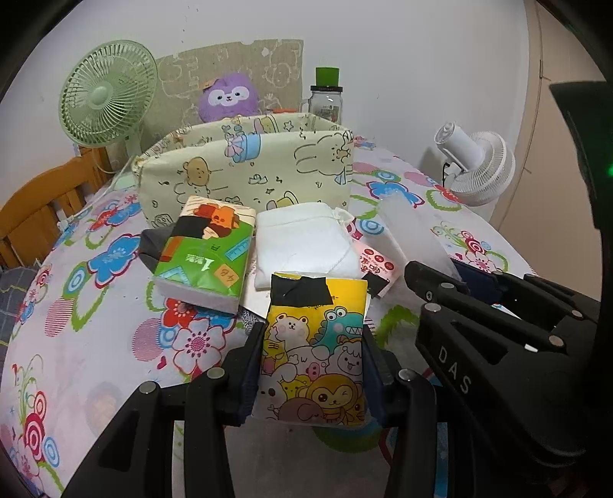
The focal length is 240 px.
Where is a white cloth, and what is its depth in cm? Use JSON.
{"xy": [303, 239], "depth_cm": 15.9}
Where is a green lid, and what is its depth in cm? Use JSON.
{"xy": [326, 76], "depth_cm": 38.1}
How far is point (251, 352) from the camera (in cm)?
8.9
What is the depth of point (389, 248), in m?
0.216
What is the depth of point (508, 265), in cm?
20.5
